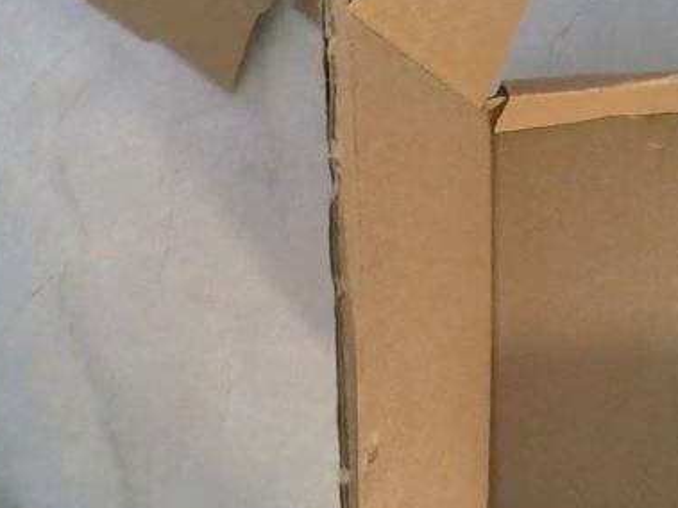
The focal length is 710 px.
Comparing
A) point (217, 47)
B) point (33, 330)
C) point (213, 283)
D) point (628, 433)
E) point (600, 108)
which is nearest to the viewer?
point (600, 108)

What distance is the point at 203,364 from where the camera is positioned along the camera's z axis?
1.129 feet

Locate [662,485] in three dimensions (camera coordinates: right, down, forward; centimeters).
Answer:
(12.9, 9.2, 27.1)

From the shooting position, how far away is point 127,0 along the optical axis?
0.322 meters

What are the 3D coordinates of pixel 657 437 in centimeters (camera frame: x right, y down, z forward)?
(12.5, 7.2, 27.0)

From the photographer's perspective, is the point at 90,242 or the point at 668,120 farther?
the point at 90,242

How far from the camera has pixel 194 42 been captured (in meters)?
0.315

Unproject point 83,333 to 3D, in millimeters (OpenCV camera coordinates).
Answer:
(-133, 41, 361)

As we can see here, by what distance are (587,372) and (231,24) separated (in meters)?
0.202

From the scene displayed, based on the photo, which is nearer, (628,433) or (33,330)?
(628,433)

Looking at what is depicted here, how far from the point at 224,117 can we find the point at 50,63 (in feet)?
0.309

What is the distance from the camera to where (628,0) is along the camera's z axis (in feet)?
0.894

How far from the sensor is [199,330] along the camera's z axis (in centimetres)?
34.2

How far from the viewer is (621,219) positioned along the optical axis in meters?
0.265

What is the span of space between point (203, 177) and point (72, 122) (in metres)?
0.073

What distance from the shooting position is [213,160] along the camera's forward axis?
0.328 meters

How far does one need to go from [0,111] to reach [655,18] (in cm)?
30.1

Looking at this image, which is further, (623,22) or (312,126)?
(312,126)

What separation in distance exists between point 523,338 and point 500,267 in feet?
0.098

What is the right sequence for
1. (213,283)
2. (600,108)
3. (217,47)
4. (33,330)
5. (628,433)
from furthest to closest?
(33,330) > (213,283) > (217,47) > (628,433) > (600,108)

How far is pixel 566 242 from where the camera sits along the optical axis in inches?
10.54

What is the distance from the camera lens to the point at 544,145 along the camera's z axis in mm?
265

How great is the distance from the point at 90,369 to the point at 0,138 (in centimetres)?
12.5
